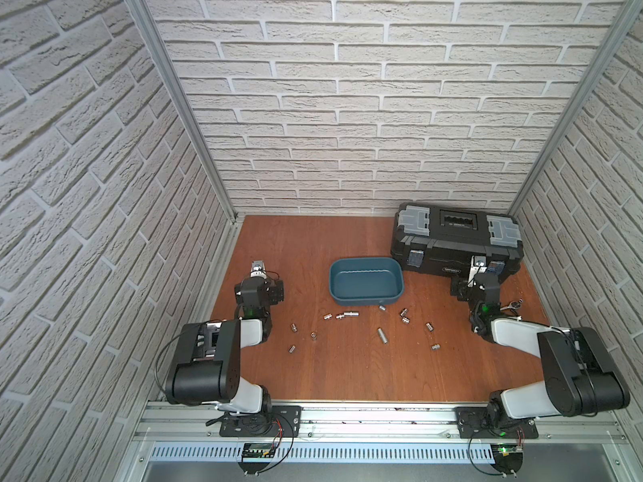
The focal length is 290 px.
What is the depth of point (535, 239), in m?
1.102
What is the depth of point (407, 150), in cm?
103.6
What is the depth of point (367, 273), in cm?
105.0
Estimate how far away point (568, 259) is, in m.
0.923
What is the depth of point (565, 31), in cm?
76.1
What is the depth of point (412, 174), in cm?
111.5
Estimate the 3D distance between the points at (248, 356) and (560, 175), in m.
1.148
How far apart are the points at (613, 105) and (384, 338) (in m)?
0.892
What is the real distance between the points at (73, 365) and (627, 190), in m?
1.287
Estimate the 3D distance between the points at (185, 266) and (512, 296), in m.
1.095
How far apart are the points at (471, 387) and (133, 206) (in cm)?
100.2
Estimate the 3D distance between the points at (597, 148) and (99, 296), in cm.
129.5
